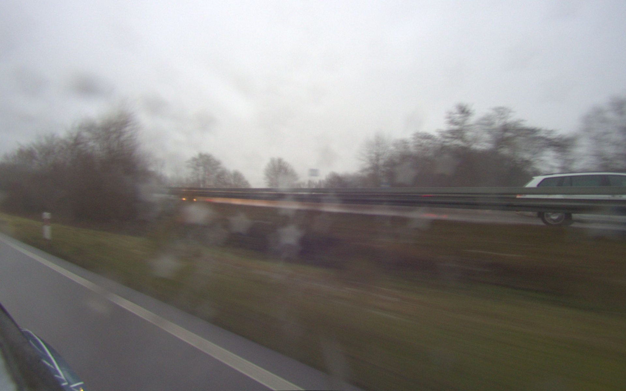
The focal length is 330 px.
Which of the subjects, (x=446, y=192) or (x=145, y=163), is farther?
(x=145, y=163)

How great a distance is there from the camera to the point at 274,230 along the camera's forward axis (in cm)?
1076

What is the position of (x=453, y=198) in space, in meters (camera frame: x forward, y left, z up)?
(8.49, -3.80, -0.11)

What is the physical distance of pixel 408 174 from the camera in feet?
29.8

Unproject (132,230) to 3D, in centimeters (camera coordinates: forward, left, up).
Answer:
(1602, 863, -171)

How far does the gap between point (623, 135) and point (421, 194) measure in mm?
40204

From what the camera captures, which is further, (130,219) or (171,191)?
(171,191)

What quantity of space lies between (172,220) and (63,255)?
7.07 meters

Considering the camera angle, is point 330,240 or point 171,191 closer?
point 330,240

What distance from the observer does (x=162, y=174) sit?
17.4 metres

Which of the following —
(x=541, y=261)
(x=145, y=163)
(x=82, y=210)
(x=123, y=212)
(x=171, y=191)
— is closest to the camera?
(x=541, y=261)

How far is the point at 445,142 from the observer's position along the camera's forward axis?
147 feet

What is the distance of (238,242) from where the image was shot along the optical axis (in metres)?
10.9

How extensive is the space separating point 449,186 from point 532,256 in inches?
103

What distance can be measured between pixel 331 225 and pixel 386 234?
1.89 metres

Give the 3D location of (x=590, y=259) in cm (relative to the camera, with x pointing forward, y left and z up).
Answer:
(546, -473, -107)

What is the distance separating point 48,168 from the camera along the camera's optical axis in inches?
1232

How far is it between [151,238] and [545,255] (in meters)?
12.9

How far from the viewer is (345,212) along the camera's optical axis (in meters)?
10.5

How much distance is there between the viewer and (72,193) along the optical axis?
2574cm

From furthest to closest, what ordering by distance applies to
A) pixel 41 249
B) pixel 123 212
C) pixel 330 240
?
pixel 123 212 > pixel 41 249 > pixel 330 240

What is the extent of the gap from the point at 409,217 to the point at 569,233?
350 centimetres

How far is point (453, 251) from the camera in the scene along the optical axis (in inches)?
272
